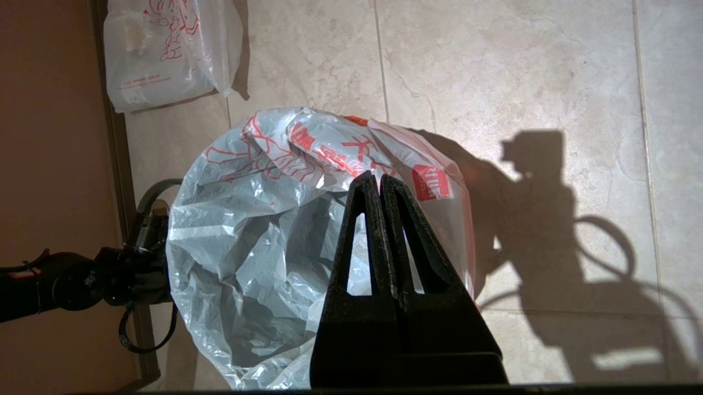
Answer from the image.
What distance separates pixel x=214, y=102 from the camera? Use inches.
26.2

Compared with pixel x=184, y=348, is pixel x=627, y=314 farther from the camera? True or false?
false

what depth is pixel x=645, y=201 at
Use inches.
15.6

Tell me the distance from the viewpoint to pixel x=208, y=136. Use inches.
26.8

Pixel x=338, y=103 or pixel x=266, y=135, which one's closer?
pixel x=266, y=135

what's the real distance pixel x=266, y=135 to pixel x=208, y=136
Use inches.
17.8

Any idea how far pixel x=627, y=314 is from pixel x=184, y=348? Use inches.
31.0

